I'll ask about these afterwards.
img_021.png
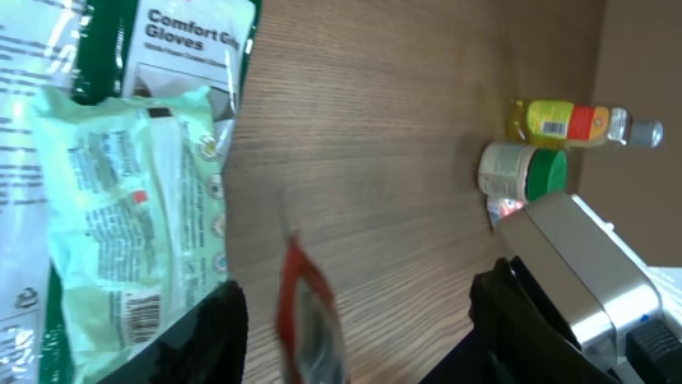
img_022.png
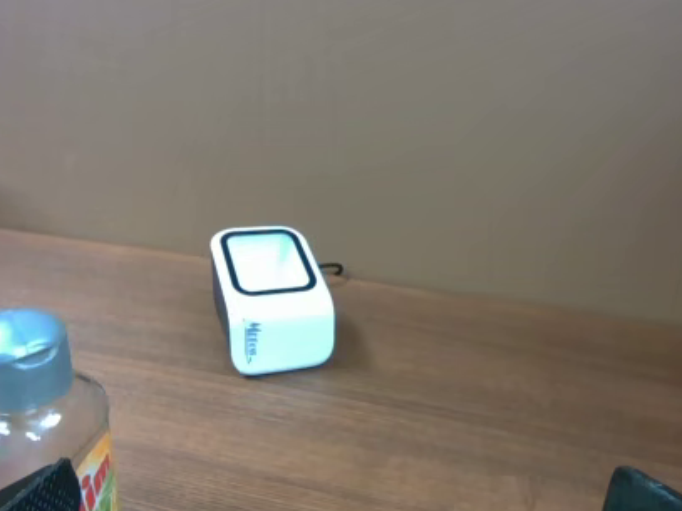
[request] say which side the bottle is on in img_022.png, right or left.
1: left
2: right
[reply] 1
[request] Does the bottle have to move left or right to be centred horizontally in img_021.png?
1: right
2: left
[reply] 2
